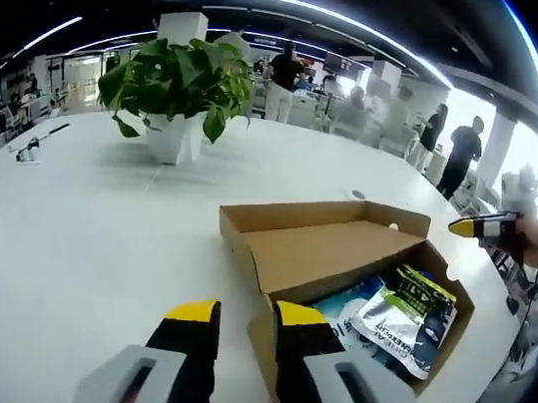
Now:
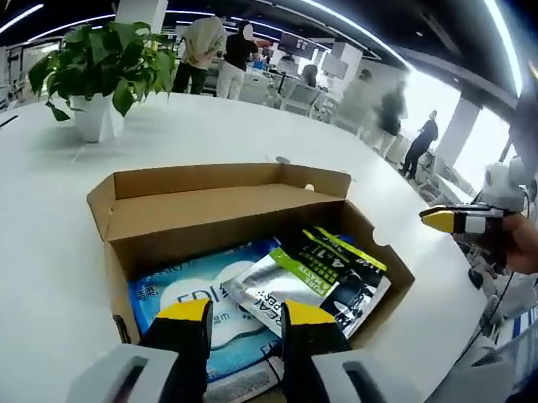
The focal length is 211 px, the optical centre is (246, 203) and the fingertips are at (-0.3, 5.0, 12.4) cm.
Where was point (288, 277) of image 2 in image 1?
[394, 311]
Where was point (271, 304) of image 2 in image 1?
[385, 333]
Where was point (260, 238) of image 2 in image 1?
[368, 278]
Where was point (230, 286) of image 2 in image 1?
[354, 321]
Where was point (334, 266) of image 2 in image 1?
[422, 300]
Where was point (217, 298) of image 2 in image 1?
[343, 333]
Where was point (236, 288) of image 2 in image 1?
[359, 323]
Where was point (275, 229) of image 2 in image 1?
[381, 270]
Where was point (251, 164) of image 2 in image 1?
[342, 203]
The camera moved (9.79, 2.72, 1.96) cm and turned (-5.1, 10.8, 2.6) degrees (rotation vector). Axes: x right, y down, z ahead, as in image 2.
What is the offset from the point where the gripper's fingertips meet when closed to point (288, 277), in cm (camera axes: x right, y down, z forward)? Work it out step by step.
Same point in image 1: (394, 311)
Lens distortion: too large to triangulate
Depth by eye ≈ 19.4 cm
Right of the camera ≈ 4.1 cm
Down from the camera ≈ 7.3 cm
Offset = (right, down, depth) − fingertips = (4.1, 7.3, 19.4) − (-0.3, 5.0, 12.4) = (4.4, 2.3, 7.0) cm
Is that point where the fingertips would close? no
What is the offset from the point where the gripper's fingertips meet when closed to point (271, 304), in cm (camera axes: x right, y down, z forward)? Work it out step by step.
Same point in image 1: (385, 333)
Lens distortion: too large to triangulate
Depth by eye ≈ 17.0 cm
Right of the camera ≈ 2.2 cm
Down from the camera ≈ 8.9 cm
Offset = (right, down, depth) − fingertips = (2.2, 8.9, 17.0) − (-0.3, 5.0, 12.4) = (2.5, 3.9, 4.6) cm
Is that point where the fingertips would close? no
